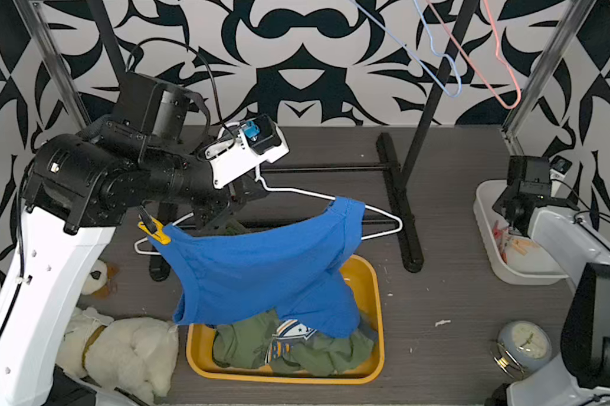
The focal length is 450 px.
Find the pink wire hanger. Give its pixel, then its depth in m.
(505, 64), 1.134 m
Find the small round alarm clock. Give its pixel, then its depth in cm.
(521, 345), 81.9 cm
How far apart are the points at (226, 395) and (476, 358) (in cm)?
47.5
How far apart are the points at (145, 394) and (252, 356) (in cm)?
18.8
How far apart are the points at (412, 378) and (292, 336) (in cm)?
25.6
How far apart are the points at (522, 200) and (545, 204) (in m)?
0.04
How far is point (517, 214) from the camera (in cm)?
68.9
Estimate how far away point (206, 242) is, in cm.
63.1
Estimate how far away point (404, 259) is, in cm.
97.5
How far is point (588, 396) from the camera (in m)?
0.52
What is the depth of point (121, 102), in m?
0.42
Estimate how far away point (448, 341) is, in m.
0.88
